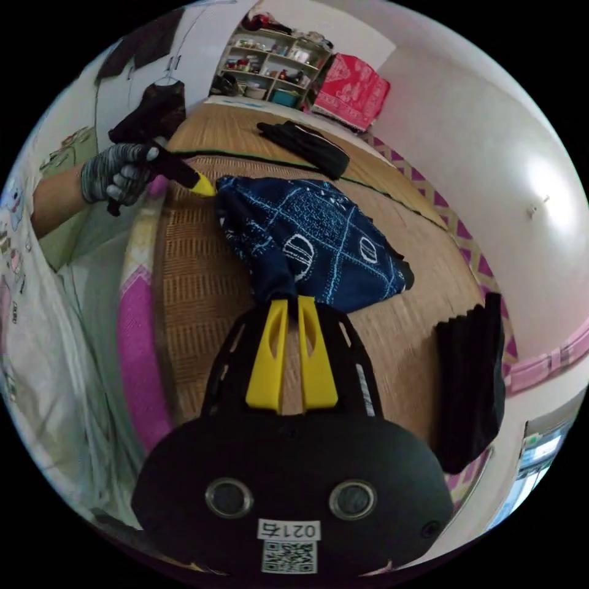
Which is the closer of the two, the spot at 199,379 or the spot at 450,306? the spot at 199,379
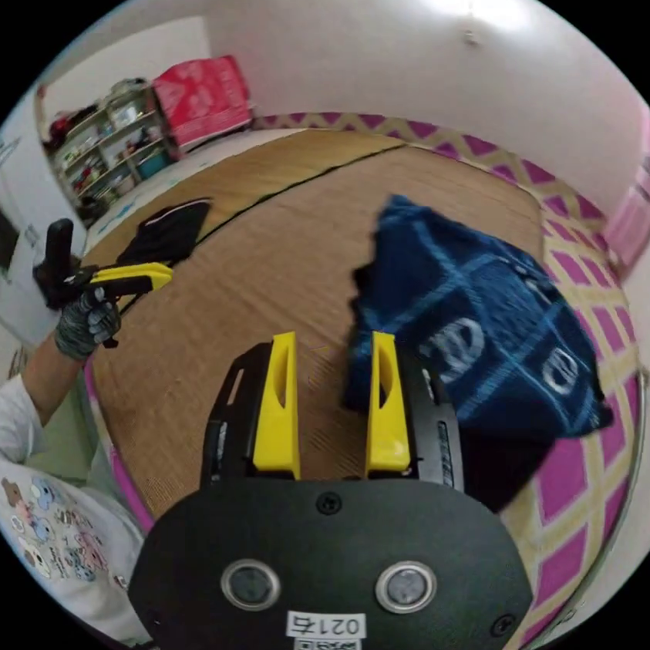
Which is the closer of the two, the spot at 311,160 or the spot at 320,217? the spot at 320,217
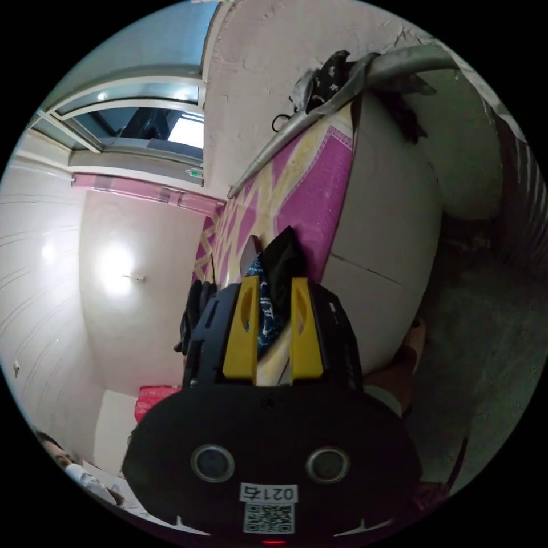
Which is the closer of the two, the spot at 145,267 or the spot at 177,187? the spot at 177,187
